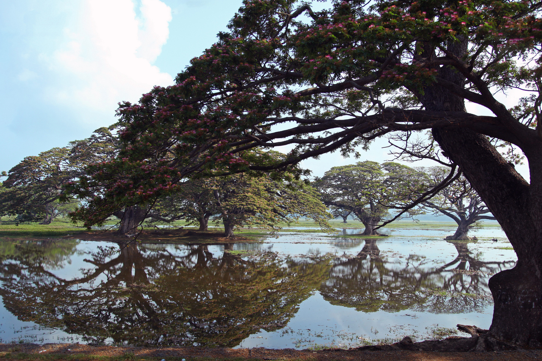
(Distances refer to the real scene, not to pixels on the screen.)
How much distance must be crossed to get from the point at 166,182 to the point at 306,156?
298 centimetres

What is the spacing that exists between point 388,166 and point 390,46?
28973 millimetres

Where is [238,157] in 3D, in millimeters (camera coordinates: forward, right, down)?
(6124, -592, -412)

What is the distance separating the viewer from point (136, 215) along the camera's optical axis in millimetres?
23540

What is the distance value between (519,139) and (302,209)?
17851 mm

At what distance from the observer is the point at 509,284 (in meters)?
5.55

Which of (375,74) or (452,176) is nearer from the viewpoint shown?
(375,74)

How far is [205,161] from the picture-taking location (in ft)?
19.9

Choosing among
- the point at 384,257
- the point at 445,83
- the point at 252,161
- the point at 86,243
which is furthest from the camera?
the point at 86,243

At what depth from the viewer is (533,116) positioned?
6454 mm

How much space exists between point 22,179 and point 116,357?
23824mm

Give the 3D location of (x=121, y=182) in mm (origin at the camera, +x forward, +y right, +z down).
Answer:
(5536, -2486, 37)

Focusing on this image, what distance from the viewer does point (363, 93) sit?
8.00 metres

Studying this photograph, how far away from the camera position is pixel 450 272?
12.6 metres

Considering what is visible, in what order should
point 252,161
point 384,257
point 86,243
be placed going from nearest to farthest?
1. point 252,161
2. point 384,257
3. point 86,243

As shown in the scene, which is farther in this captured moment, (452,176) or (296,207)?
(296,207)

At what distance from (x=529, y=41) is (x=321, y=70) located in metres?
2.73

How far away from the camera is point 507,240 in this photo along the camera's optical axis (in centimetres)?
2727

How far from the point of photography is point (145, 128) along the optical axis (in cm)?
715

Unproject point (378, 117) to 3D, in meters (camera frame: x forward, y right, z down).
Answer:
(5.72, 1.86, -1.09)

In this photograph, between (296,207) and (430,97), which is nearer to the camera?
(430,97)

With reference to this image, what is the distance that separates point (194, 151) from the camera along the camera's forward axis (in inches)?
257

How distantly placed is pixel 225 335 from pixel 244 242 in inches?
639
